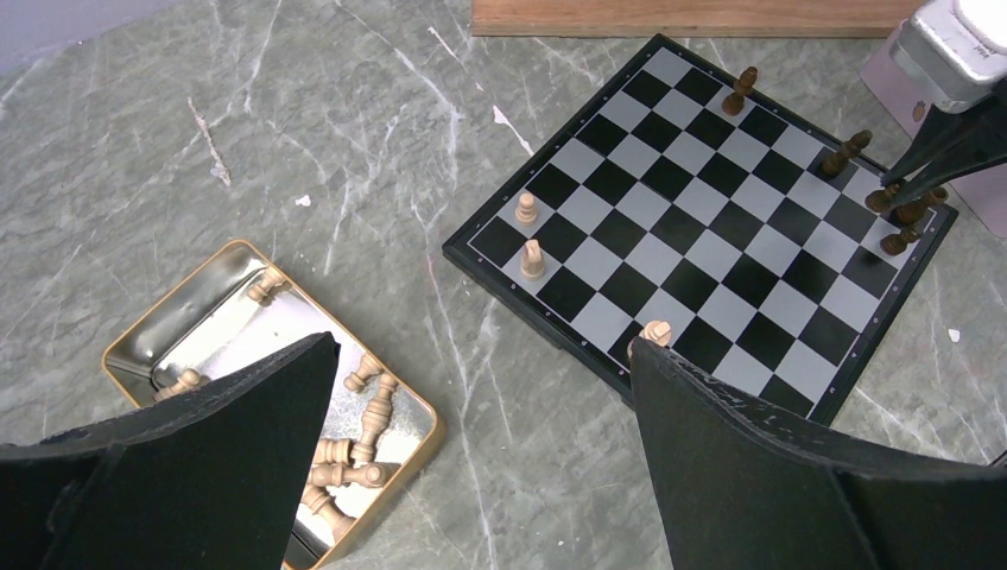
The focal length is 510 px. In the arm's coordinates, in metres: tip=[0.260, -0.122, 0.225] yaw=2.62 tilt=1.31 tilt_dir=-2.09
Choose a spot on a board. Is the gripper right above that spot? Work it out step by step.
Board: at (697, 230)
Spot straight below the gripper: (493, 443)
Gap right in the picture ≈ 0.151 m
Gap up in the picture ≈ 0.151 m
Picture right, in the arm's axes = (cos(yaw), sin(yaw)) = (cos(2.62), sin(2.62)) = (-0.867, 0.498)
Picture up, in the arm's axes = (-sin(yaw), cos(yaw)) = (-0.498, -0.867)
Move = gap right * picture right + gap up * picture up = 0.151 * (-0.867, 0.498) + 0.151 * (-0.498, -0.867) = (-0.206, -0.056) m
New position = tip + move = (0.260, -0.122) + (-0.206, -0.056) = (0.054, -0.178) m
Distance to move = sqrt((-0.206)^2 + (-0.056)^2) = 0.213 m
Lined up (within 0.02 m)? 0.213 >= 0.02, so no
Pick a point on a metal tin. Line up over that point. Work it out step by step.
Metal tin: at (208, 331)
Spot straight below the gripper: (493, 443)
Gap right in the picture ≈ -0.206 m
Gap up in the picture ≈ 0.073 m
Picture right, in the arm's axes = (cos(yaw), sin(yaw)) = (cos(2.62), sin(2.62)) = (-0.867, 0.498)
Picture up, in the arm's axes = (-sin(yaw), cos(yaw)) = (-0.498, -0.867)
Move = gap right * picture right + gap up * picture up = -0.206 * (-0.867, 0.498) + 0.073 * (-0.498, -0.867) = (0.142, -0.166) m
New position = tip + move = (0.260, -0.122) + (0.142, -0.166) = (0.402, -0.288) m
Distance to move = sqrt(0.142^2 + (-0.166)^2) = 0.218 m
Lined up already (within 0.02 m)? 0.218 >= 0.02, so no
